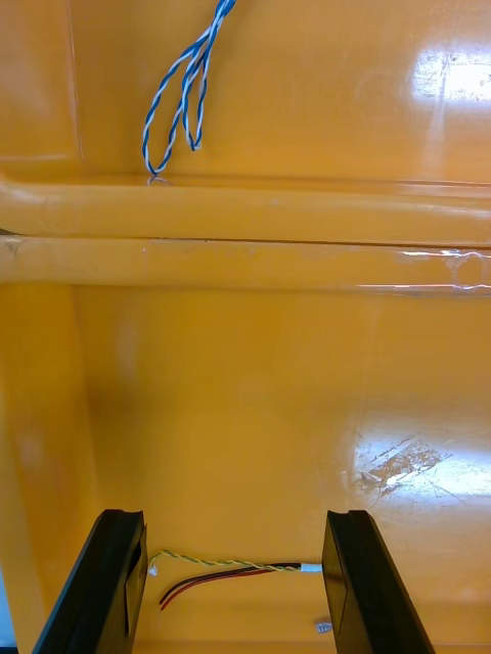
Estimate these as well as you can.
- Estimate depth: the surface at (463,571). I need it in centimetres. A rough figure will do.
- 26 centimetres or so.
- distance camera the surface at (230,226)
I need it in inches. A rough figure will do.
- 5 inches.
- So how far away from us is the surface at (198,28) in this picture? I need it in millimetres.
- 159 millimetres.
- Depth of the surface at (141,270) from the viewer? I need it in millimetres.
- 126 millimetres or so.
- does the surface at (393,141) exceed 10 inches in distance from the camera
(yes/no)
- No
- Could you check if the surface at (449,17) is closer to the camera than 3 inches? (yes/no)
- No
